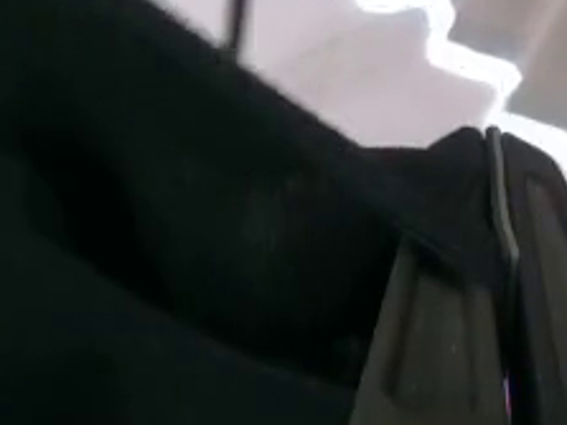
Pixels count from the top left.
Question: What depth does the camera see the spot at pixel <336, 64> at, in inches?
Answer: 56.8 in, roughly.

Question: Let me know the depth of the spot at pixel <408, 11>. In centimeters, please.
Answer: Maybe 153.2 cm.

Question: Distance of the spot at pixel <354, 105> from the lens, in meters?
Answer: Somewhere near 1.402 m.

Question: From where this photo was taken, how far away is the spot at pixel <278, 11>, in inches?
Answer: Approximately 58.7 in.

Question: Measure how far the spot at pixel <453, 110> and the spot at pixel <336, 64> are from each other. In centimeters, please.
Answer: About 22.0 cm, straight-line.

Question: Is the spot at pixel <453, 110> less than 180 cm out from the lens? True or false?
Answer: True.

